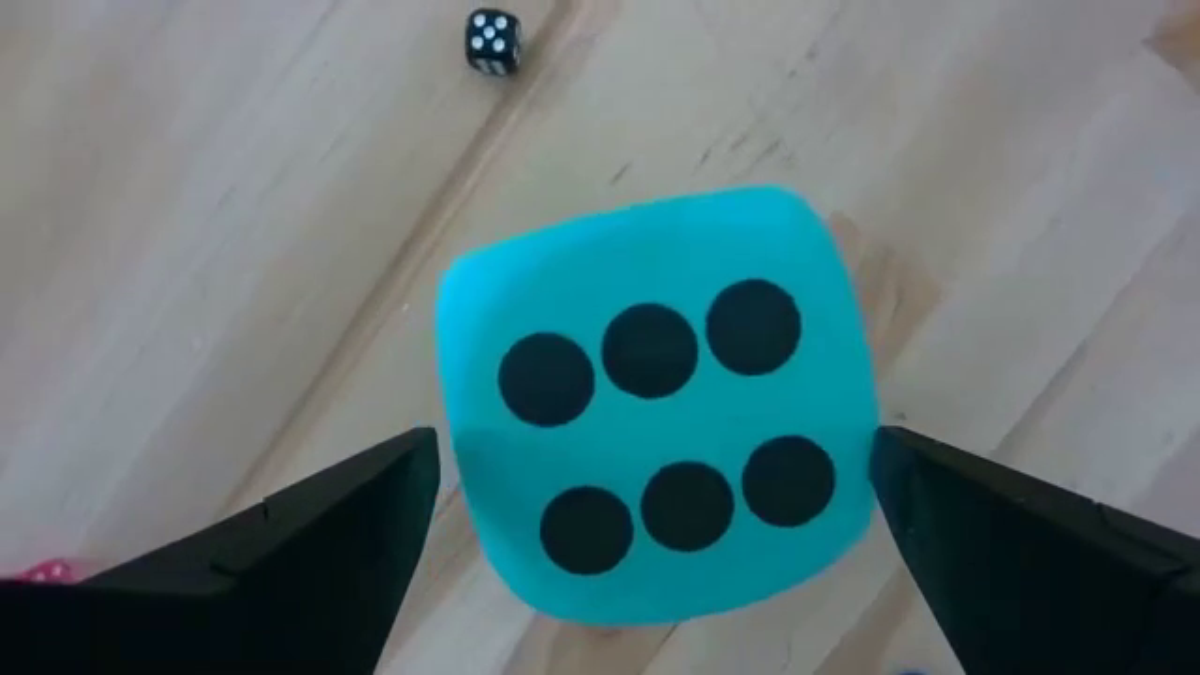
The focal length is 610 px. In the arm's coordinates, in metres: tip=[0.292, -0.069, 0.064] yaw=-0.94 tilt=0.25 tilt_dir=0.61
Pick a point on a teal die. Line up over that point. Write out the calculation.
Teal die: pixel (657, 355)
Where the gripper would land: (661, 448)
Gap right in the picture ≈ -0.001 m
Gap up in the picture ≈ 0.017 m
Picture right, in the arm's axes = (cos(yaw), sin(yaw)) = (cos(-0.94), sin(-0.94)) = (0.590, -0.808)
Picture up, in the arm's axes = (-sin(yaw), cos(yaw)) = (0.808, 0.590)
Move = gap right × picture right + gap up × picture up = -0.001 × (0.590, -0.808) + 0.017 × (0.808, 0.590) = (0.013, 0.011) m
New position = tip + move = (0.292, -0.069) + (0.013, 0.011) = (0.305, -0.058) m
Length of the move = √(0.013² + 0.011²) = 0.017 m
Lined up already (within 0.02 m)? 0.017 < 0.02, so yes
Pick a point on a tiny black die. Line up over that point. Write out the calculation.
Tiny black die: pixel (484, 38)
Where the gripper would land: (661, 448)
Gap right in the picture ≈ -0.043 m
Gap up in the picture ≈ 0.096 m
Picture right, in the arm's axes = (cos(yaw), sin(yaw)) = (cos(-0.94), sin(-0.94)) = (0.590, -0.808)
Picture up, in the arm's axes = (-sin(yaw), cos(yaw)) = (0.808, 0.590)
Move = gap right × picture right + gap up × picture up = -0.043 × (0.590, -0.808) + 0.096 × (0.808, 0.590) = (0.052, 0.091) m
New position = tip + move = (0.292, -0.069) + (0.052, 0.091) = (0.344, 0.022) m
Length of the move = √(0.052² + 0.091²) = 0.105 m
Lined up already (within 0.02 m)? 0.105 ≥ 0.02, so no
